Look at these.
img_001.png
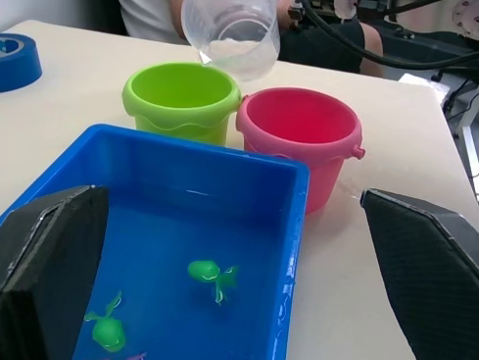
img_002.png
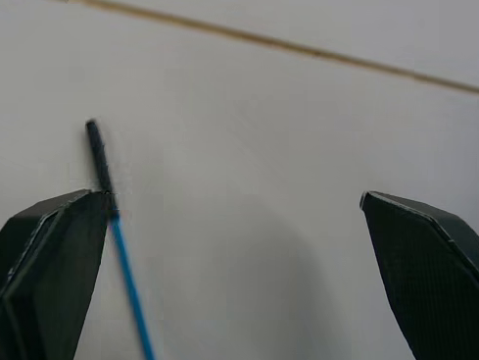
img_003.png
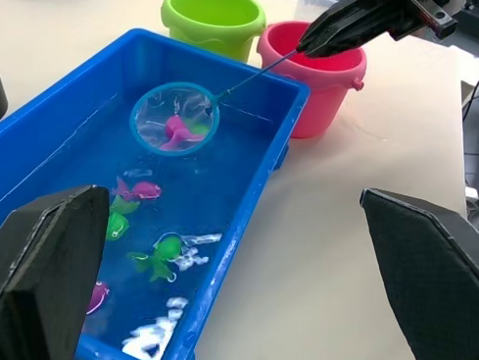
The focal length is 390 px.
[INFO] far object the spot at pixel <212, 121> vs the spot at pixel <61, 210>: spot at pixel <212, 121>
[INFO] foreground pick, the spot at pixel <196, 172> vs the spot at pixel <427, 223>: spot at pixel <427, 223>
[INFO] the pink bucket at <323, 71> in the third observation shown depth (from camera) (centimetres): 35.4
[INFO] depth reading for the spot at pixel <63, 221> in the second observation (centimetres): 7.1
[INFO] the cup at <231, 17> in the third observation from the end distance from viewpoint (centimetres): 41.3
